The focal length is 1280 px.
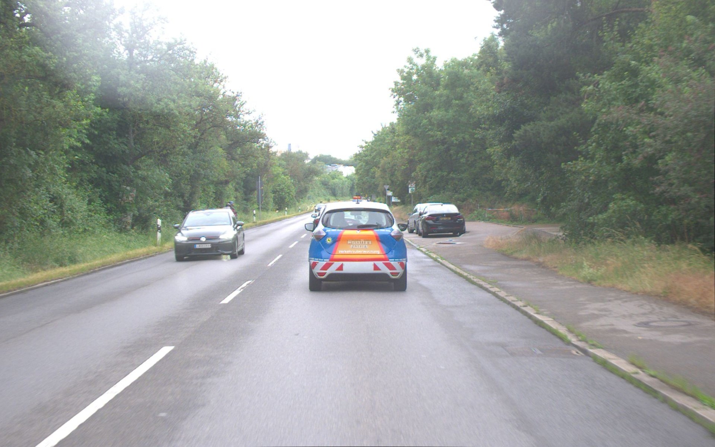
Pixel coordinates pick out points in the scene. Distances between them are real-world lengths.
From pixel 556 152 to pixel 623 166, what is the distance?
25.6 ft

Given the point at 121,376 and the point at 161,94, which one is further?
the point at 161,94

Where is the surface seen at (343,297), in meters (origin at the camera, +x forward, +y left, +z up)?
(20.63, 0.19, -1.27)

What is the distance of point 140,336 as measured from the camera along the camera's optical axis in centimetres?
1480

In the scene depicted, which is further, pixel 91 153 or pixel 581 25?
pixel 91 153

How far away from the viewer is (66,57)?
36014mm

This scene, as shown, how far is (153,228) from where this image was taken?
54.9 meters

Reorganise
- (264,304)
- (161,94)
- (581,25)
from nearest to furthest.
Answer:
(264,304), (581,25), (161,94)

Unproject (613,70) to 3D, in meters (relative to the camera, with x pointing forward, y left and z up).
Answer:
(30.60, -6.19, 3.52)

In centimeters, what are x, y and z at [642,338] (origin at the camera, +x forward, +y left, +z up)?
(1413, -318, -131)

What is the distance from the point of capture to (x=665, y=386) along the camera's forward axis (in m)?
10.5

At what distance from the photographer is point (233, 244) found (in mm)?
36873

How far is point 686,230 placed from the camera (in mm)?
26032

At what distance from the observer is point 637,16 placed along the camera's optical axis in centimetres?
3183

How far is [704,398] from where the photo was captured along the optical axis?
9476 millimetres

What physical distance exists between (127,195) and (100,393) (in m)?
44.1

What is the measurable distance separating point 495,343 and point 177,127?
147ft

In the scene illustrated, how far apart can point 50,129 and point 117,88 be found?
1597 cm

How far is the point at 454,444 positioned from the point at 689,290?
1051 centimetres

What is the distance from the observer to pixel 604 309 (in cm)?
1714

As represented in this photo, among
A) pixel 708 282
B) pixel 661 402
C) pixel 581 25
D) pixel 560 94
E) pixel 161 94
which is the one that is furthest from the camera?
pixel 161 94

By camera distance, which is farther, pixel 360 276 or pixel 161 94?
pixel 161 94

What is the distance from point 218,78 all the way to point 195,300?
4512cm
